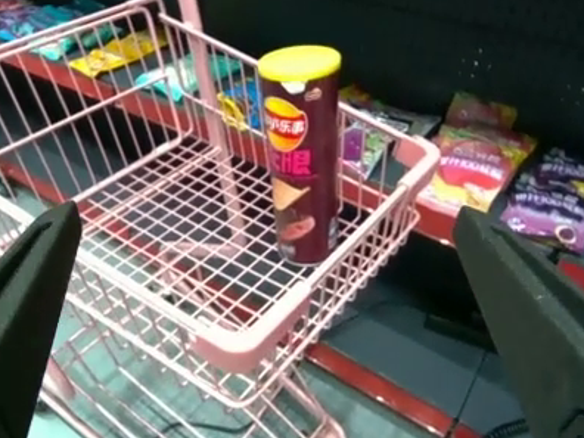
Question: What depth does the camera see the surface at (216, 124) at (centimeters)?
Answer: 66.8

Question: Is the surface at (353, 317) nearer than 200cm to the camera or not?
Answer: Yes.

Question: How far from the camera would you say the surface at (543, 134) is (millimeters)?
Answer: 873

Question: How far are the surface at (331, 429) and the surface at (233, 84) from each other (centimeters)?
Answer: 66.0

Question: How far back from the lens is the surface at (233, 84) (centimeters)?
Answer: 93.4

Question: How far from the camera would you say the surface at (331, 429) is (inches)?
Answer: 32.7

